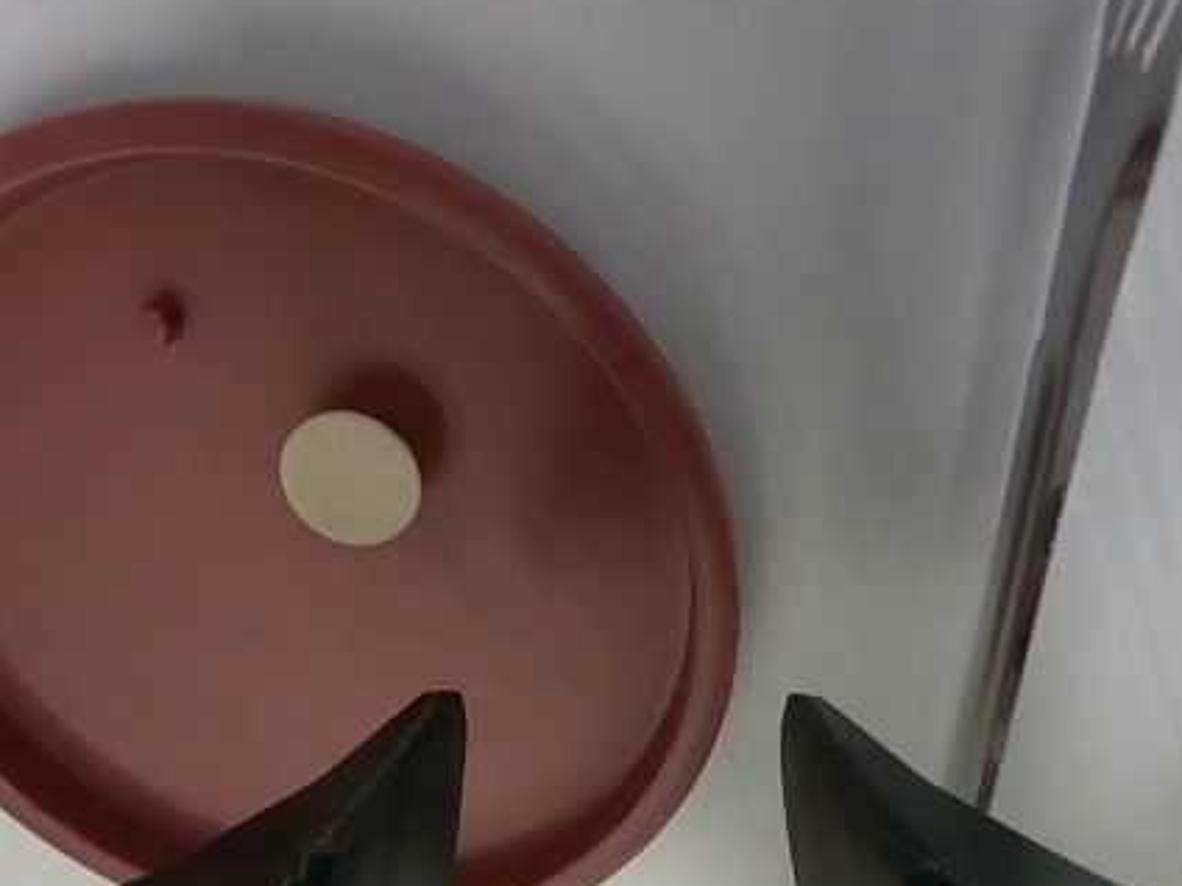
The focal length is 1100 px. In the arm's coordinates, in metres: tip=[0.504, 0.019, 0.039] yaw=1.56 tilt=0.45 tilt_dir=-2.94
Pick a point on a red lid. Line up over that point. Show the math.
Red lid: at (85, 338)
Going straight down, the gripper lands at: (636, 635)
Offset right in the picture ~ -0.080 m
Offset up in the picture ~ 0.047 m
Picture right, in the arm's axes = (cos(yaw), sin(yaw)) = (cos(1.56), sin(1.56)) = (0.011, 1.000)
Picture up, in the arm's axes = (-sin(yaw), cos(yaw)) = (-1.000, 0.011)
Move = offset right * picture right + offset up * picture up = -0.080 * (0.011, 1.000) + 0.047 * (-1.000, 0.011) = (-0.048, -0.079) m
Target = tip + move = (0.504, 0.019) + (-0.048, -0.079) = (0.456, -0.060) m
Length of the move = sqrt((-0.048)**2 + (-0.079)**2) = 0.092 m
Lined up before the move (within 0.02 m)? 0.092 >= 0.02, so no
